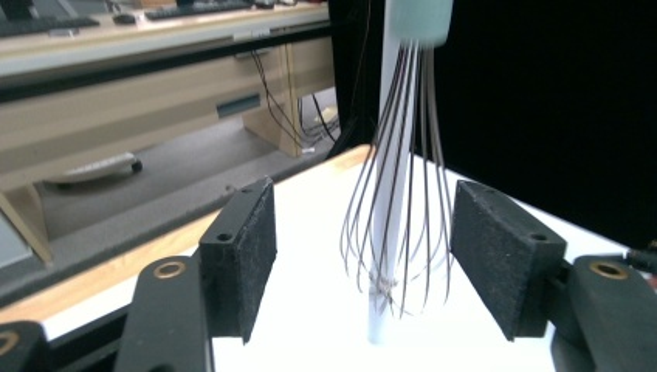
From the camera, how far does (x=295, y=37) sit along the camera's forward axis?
1203 mm

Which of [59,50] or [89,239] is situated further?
[89,239]

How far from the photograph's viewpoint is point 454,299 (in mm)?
359

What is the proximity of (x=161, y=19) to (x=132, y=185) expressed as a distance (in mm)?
815

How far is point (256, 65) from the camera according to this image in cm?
149.7

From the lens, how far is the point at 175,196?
5.276 feet

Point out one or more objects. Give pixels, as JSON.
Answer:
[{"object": "pole", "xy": [386, 231]}]

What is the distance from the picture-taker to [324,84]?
1784 mm

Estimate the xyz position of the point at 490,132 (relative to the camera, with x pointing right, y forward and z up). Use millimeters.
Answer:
(424, 879, 141)

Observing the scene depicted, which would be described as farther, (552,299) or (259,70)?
(259,70)

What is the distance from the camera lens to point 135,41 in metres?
1.115

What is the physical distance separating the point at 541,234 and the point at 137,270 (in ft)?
1.573

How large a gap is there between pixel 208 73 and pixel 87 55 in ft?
1.397

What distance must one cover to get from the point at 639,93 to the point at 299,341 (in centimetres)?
74.4

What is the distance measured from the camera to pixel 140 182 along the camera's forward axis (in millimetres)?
1716

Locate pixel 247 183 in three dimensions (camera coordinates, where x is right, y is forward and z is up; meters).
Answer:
(-0.407, 1.680, 0.013)

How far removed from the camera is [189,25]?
1242 mm

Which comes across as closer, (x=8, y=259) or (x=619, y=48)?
(x=619, y=48)
